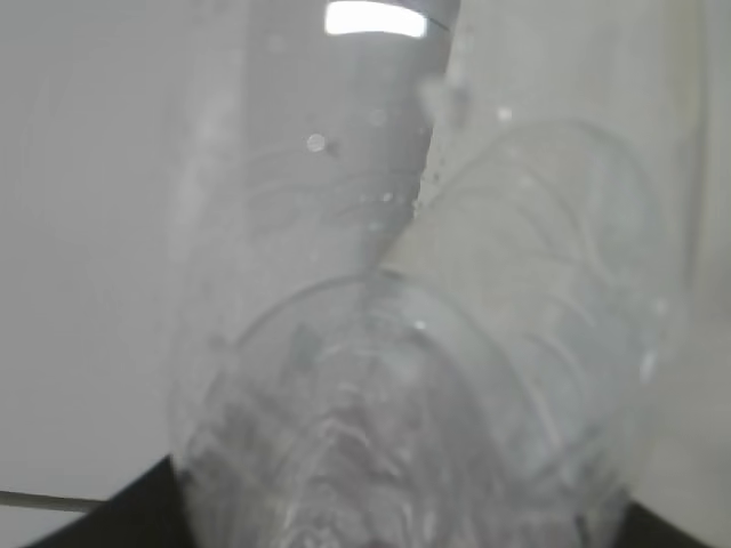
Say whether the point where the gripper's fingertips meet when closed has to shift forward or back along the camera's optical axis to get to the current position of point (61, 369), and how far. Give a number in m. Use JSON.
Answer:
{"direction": "forward", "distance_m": 0.199}

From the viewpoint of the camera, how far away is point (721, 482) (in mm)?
190

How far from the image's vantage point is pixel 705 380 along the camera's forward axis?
20.5cm

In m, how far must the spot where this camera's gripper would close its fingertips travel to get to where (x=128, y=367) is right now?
0.26

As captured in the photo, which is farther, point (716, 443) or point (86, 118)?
point (86, 118)

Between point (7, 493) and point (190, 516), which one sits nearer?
point (190, 516)

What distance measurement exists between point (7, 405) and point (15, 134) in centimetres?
15.0

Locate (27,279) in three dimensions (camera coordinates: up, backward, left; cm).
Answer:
(-1.3, -31.6, 18.8)

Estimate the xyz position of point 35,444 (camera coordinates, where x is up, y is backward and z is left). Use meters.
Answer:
(-0.103, -0.310, 0.180)

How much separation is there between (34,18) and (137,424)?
0.792 ft

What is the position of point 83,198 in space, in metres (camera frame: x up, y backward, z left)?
(0.033, -0.327, 0.163)

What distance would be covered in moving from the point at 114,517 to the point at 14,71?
0.33 m

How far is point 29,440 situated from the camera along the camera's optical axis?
30.9 centimetres

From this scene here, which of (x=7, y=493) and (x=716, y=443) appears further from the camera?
(x=7, y=493)

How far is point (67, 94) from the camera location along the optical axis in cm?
32.1

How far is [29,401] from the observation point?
31.0 cm

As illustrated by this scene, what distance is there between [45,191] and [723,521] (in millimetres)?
352

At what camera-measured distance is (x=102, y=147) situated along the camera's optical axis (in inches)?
12.66

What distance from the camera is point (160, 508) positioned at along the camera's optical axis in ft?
0.24

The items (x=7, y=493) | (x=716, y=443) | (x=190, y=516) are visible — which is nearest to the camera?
(x=190, y=516)

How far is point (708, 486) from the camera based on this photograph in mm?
193

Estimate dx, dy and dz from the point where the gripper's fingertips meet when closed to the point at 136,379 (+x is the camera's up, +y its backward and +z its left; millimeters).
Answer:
(-42, -217, 139)

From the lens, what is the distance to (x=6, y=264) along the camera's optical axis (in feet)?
1.02

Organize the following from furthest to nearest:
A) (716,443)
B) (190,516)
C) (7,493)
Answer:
(7,493), (716,443), (190,516)

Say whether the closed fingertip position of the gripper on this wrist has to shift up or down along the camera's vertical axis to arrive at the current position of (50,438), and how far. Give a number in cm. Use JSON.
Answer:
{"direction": "down", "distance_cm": 7.0}

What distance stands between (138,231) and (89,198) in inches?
1.30

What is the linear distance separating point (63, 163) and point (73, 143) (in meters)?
0.01
